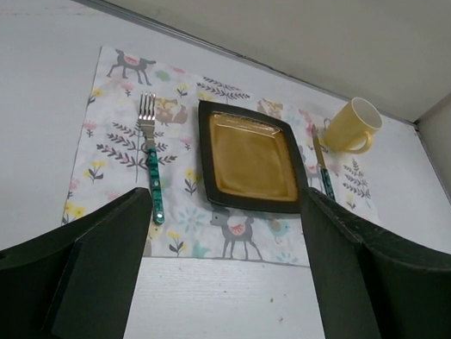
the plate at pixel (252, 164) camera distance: 0.570m
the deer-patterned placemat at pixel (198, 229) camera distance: 0.459m
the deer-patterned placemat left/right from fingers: Left 0.046m
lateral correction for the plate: Right
